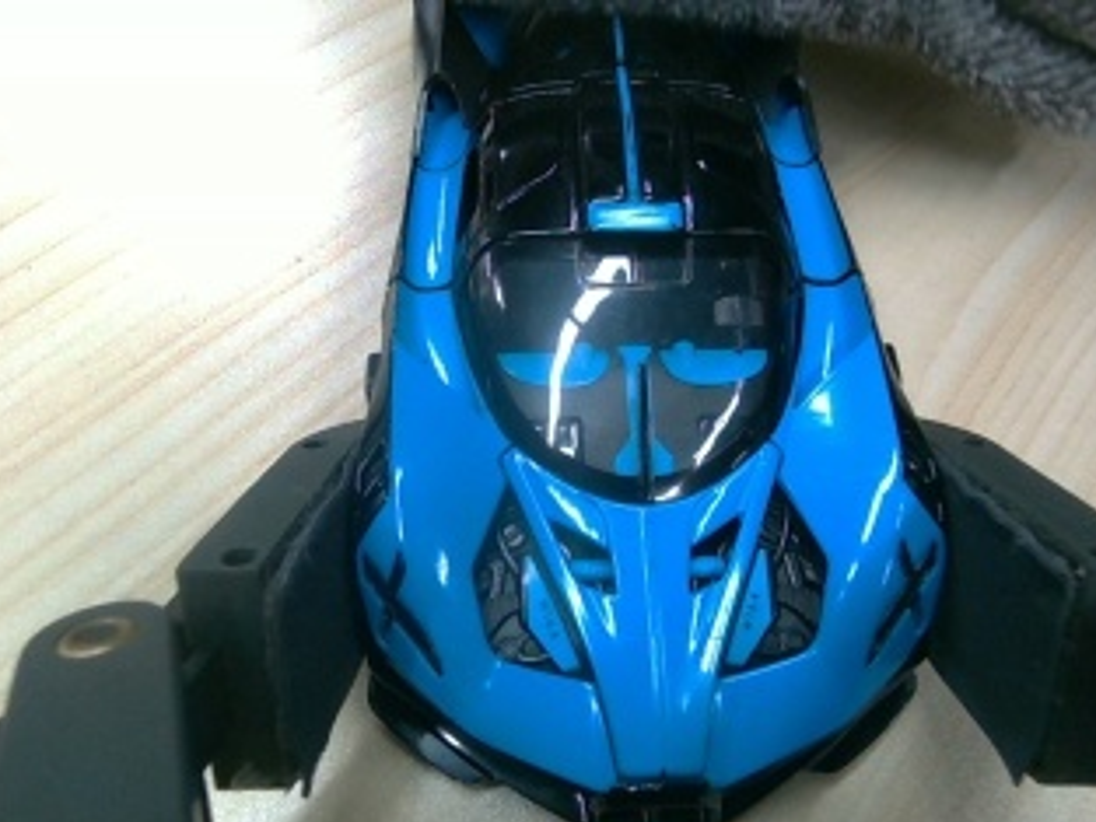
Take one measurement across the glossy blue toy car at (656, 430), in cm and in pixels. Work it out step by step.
Physical span ≈ 6.1 cm
Endpoints: (372, 387), (933, 472)
Apparent span = √((933 − 372)² + (472 − 387)²) = 567 px
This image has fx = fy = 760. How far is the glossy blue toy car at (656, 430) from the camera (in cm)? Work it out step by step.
Depth = focal length × physical span / apparent span = 760 × 6.1 / 567 = 8.2 cm
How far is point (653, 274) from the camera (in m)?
0.084
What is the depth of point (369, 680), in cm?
9.0
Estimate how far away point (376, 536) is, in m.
0.076
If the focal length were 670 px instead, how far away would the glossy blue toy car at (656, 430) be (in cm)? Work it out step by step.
Depth = focal length × physical span / apparent span = 670 × 6.1 / 567 = 7.2 cm
